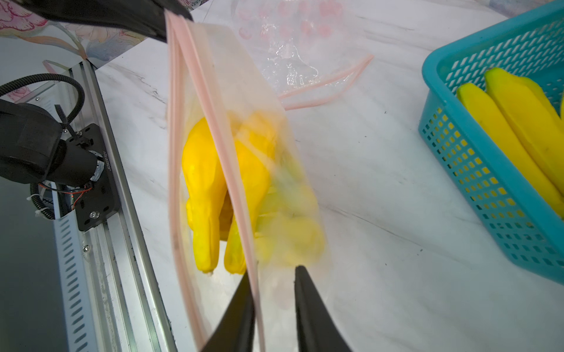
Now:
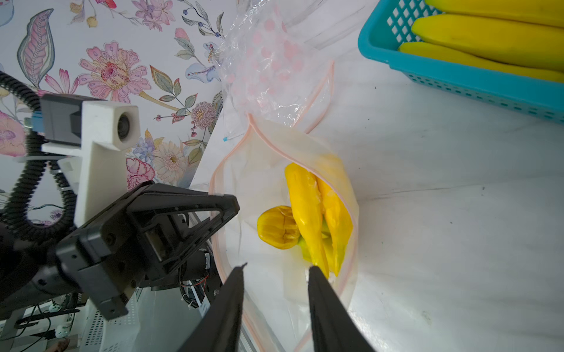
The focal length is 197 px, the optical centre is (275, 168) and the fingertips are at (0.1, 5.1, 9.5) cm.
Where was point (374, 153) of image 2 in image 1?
[355, 170]
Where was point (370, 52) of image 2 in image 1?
[431, 79]
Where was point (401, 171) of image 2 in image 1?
[369, 200]
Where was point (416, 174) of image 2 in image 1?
[380, 210]
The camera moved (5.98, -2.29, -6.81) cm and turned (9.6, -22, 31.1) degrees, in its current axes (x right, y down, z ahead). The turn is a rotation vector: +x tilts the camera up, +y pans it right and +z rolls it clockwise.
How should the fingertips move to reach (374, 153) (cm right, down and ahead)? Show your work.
Same point in image 1: (355, 170)
Lens distortion: small
Corrected for the turn = (355, 170) rotated by (-9.6, 22, -31.1) degrees = (456, 130)
Shift in x = 456 - 374 = 82 px
Pixels from centre = 456 - 275 = 181 px
Depth = (focal length · move right - pixels from centre · move ahead) / shift = (197 · 5.98 - 181 · (-6.81)) / 82 = (1178.06 - (-1232.61)) / 82 = 2410.67 / 82 = 29.4 cm
Right of the camera = (x - centre x) · depth / focal length = (374 - 275) · 29.4 / 197 = 14.8 cm
Down from the camera = (y - centre y) · depth / focal length = (153 - 168) · 29.4 / 197 = -2.2 cm
From the fingertips = (right, down, depth) - fingertips = (14.8, -2.2, 29.4) - (0.1, 5.1, 9.5) = (14.7, -7.3, 19.9) cm
Between the fingers? no
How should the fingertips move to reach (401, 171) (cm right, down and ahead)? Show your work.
Same point in image 1: (369, 200)
Lens distortion: small
Corrected for the turn = (369, 200) rotated by (-9.6, 22, -31.1) degrees = (506, 151)
Shift in x = 506 - 401 = 105 px
Pixels from centre = 506 - 275 = 231 px
Depth = (focal length · move right - pixels from centre · move ahead) / shift = (197 · 5.98 - 231 · (-6.81)) / 105 = (1178.06 - (-1573.11)) / 105 = 2751.17 / 105 = 26.2 cm
Right of the camera = (x - centre x) · depth / focal length = (401 - 275) · 26.2 / 197 = 16.8 cm
Down from the camera = (y - centre y) · depth / focal length = (171 - 168) · 26.2 / 197 = 0.4 cm
From the fingertips = (right, down, depth) - fingertips = (16.8, 0.4, 26.2) - (0.1, 5.1, 9.5) = (16.7, -4.7, 16.7) cm
Between the fingers? no
